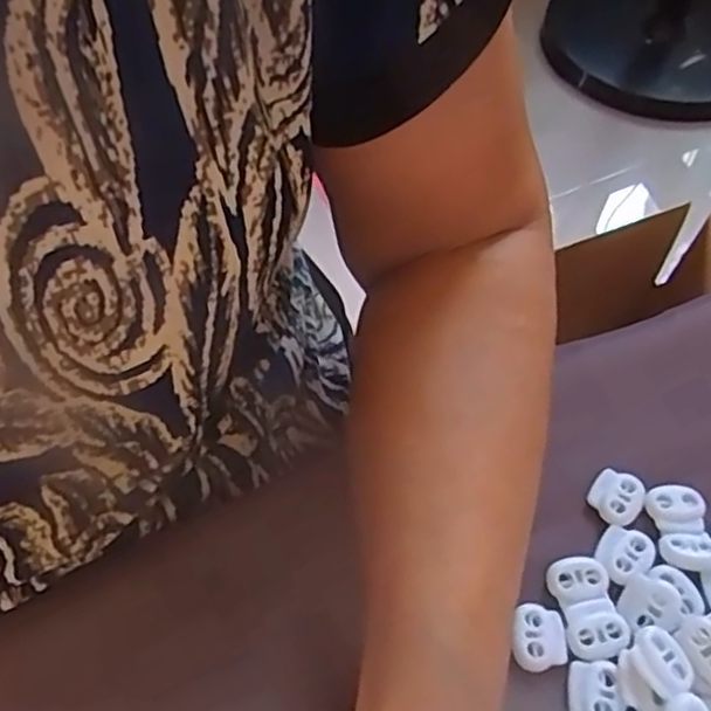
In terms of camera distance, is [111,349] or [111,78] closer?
[111,78]

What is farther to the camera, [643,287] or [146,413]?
[643,287]

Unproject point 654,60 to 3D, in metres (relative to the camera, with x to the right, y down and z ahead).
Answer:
(0.554, -0.548, 1.382)

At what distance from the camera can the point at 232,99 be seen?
0.182 meters

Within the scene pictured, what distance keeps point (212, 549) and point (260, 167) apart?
6.23 inches

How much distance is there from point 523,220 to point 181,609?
198mm

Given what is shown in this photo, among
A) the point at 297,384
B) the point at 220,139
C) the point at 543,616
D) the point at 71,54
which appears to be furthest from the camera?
the point at 297,384

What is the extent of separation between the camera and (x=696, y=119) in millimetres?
1371

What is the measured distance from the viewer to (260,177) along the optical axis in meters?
0.201

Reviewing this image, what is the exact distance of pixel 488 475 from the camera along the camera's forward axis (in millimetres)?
248

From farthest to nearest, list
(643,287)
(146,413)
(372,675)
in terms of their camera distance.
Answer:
(643,287)
(146,413)
(372,675)

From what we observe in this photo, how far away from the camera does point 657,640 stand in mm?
253

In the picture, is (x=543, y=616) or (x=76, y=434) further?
(x=543, y=616)

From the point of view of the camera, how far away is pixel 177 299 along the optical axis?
0.205m

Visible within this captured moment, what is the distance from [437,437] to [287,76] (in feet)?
0.399

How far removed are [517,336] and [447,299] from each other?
0.099 ft

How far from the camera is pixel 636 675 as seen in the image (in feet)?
0.814

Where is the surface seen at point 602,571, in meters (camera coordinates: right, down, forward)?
(0.091, 0.079, 0.273)

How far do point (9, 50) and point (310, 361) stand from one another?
22.6 cm

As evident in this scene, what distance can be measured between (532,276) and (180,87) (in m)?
0.165

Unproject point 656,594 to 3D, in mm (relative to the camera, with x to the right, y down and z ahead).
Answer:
(108, 85, 266)

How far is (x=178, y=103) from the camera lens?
17.6 centimetres

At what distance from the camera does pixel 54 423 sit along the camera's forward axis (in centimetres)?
21.5
